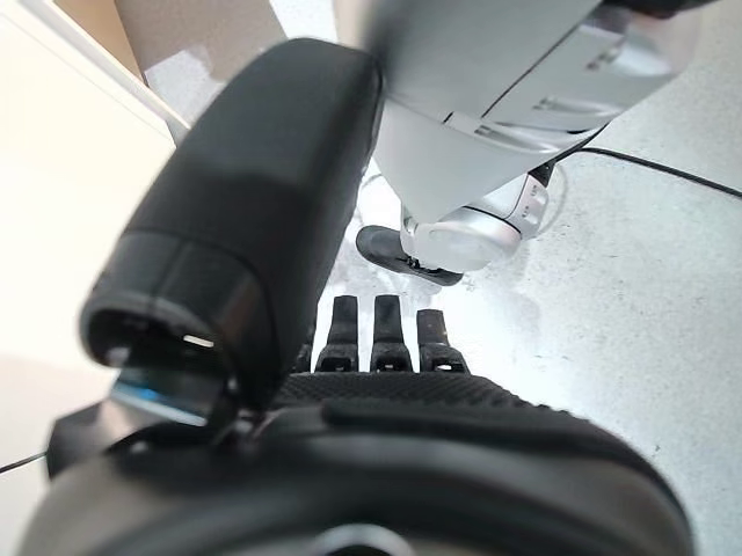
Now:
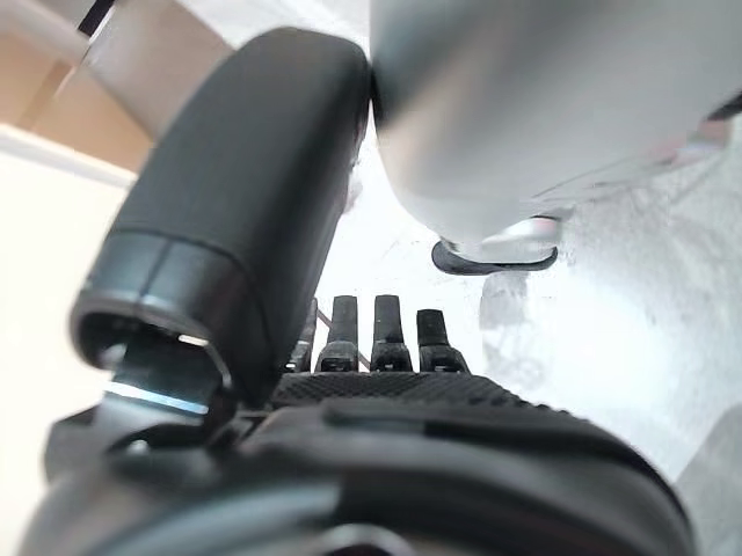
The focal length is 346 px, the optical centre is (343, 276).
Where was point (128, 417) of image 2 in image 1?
moved
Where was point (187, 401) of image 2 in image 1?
moved
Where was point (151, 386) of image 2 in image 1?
moved
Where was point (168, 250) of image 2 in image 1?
moved
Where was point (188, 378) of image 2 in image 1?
on the gripper
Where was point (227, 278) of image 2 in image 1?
on the gripper
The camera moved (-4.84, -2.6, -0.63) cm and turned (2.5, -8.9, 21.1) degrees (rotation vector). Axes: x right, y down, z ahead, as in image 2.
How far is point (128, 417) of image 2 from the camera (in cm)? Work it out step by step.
Same point in image 1: it moved, so can't triangulate
Depth by eye ≈ 4.4 cm
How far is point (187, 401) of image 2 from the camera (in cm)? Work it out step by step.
Same point in image 1: it moved, so can't triangulate
Depth by eye ≈ 4.5 cm
